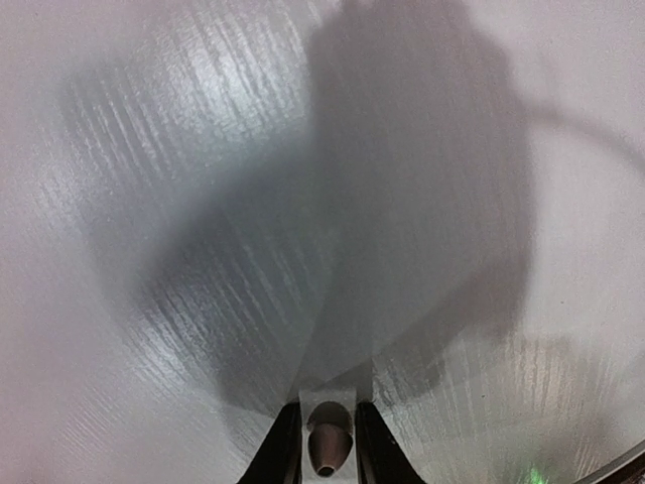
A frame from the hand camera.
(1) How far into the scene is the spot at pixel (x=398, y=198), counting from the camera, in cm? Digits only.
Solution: 6.7
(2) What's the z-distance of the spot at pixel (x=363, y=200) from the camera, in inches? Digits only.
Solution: 2.6
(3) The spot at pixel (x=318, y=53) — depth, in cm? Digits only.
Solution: 5.6
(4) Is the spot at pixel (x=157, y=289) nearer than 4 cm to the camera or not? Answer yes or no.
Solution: No.
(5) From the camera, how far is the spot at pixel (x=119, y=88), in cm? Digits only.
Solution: 5.6
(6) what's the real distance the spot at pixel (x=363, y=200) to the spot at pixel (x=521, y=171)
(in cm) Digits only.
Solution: 3.6
